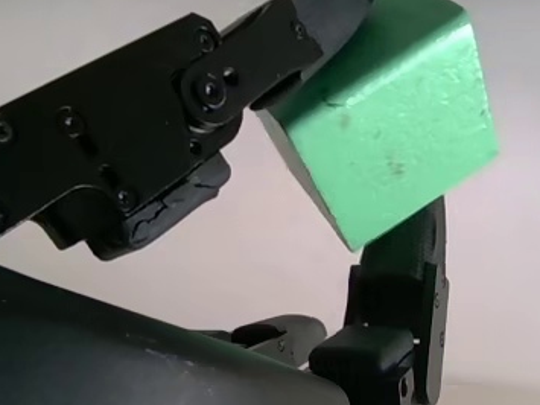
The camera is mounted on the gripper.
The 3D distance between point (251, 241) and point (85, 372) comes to 35 cm.
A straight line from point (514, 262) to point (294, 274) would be 15 cm long.
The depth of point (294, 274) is 43 cm.
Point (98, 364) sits 6 cm from the camera.
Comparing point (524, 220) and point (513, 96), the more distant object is point (524, 220).
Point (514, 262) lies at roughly 38 cm from the camera.
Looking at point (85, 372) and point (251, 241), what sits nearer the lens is point (85, 372).
